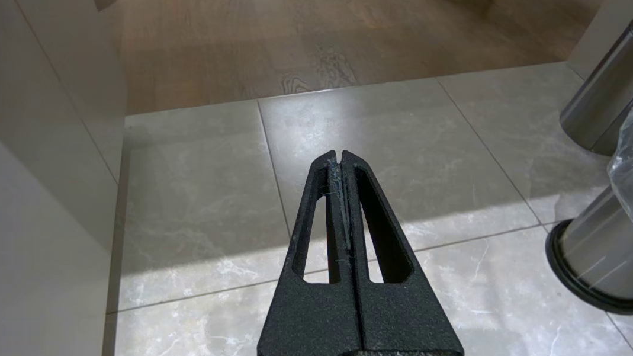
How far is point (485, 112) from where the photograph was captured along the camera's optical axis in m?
1.230

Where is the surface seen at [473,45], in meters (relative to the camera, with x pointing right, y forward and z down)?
(0.599, 1.511, -0.506)

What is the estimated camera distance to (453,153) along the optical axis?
1101mm

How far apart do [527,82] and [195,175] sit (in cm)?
114.5

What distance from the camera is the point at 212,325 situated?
2.448 feet

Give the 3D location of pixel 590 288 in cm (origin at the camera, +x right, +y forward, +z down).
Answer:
(56.9, 81.7, 23.2)

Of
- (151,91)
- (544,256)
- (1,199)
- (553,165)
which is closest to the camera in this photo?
(1,199)

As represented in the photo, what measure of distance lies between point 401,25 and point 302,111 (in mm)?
686

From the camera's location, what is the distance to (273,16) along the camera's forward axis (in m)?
1.588

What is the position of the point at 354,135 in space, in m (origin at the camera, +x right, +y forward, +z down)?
(0.106, 1.131, -0.123)

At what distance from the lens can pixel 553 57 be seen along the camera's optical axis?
58.46 inches

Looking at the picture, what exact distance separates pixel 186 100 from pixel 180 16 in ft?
1.842

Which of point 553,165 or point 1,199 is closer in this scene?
point 1,199

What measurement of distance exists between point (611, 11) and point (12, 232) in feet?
5.210

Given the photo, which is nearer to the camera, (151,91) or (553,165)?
(553,165)

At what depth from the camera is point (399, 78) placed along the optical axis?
1.343 m

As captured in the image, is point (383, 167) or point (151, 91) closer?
point (383, 167)

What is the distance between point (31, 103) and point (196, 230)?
1.479 feet

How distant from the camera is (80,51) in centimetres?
72.1

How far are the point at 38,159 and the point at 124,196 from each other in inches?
17.46

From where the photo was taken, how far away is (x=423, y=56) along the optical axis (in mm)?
1444

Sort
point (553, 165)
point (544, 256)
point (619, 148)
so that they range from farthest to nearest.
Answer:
point (553, 165), point (544, 256), point (619, 148)

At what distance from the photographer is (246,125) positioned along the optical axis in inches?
44.72
